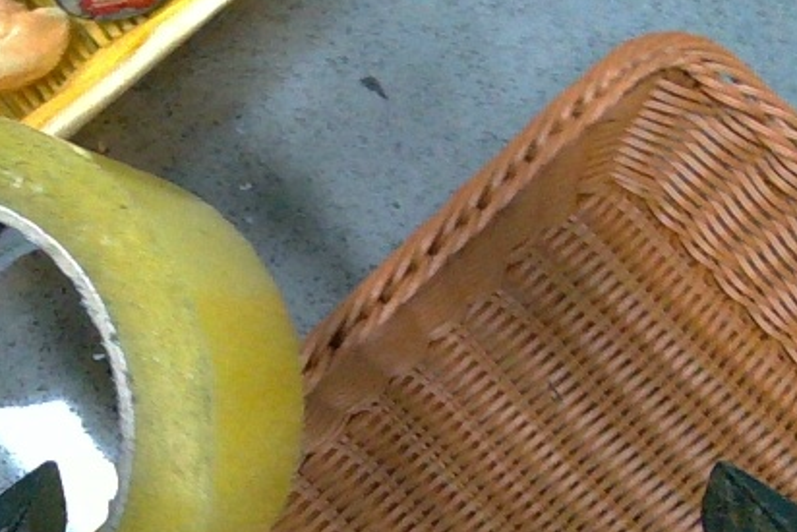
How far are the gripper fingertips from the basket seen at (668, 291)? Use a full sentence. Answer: The gap from the gripper tips to the basket seen at (668, 291) is around 254 millimeters.
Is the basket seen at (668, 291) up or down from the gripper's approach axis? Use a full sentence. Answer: In the gripper's frame, pointing straight at the basket seen at (668, 291) requires the gripper to move down.
